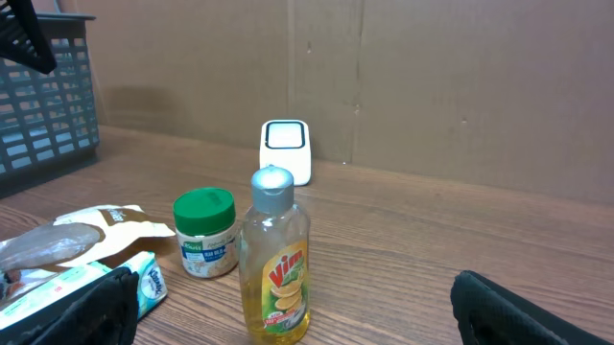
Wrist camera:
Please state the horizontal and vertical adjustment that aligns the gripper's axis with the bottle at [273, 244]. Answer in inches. Left: 0.9 inches, down: 2.9 inches.
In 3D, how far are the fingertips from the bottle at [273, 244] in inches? 5.4 inches.
